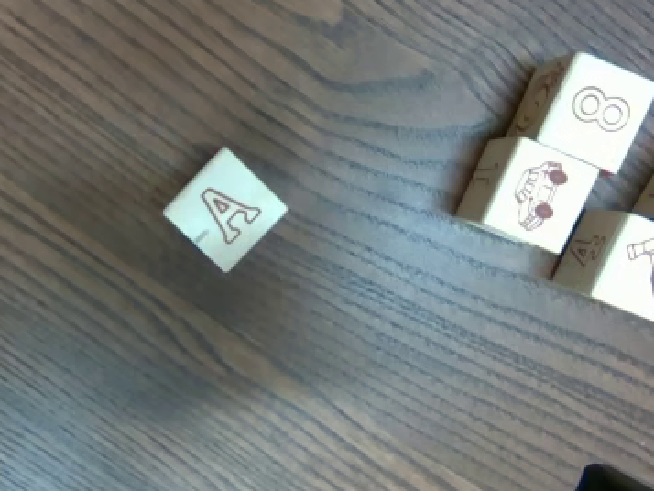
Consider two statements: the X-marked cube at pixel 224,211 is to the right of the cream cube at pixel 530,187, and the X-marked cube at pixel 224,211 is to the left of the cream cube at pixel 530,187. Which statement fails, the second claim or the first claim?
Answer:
the first claim
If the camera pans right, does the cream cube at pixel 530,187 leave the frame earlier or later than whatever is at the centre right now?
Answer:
later
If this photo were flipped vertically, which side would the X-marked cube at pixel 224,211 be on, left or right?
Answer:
left
